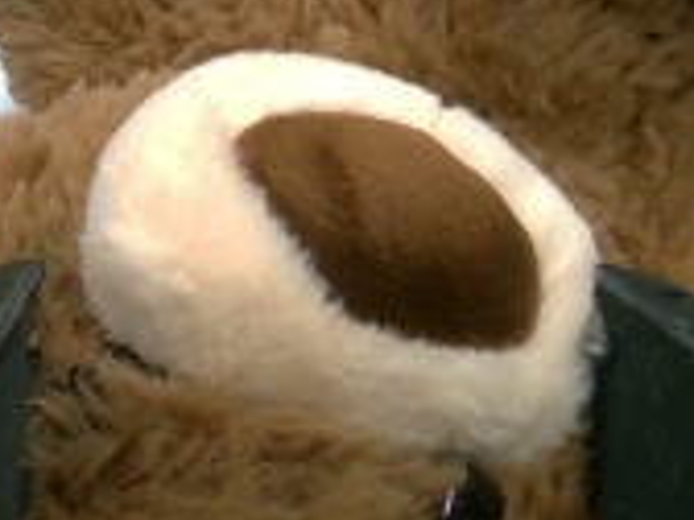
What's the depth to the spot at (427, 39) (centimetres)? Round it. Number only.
16
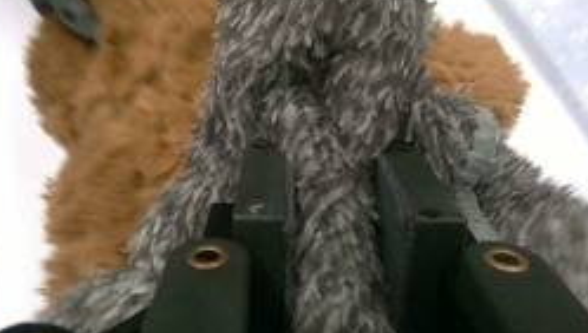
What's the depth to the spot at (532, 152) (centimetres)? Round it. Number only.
27
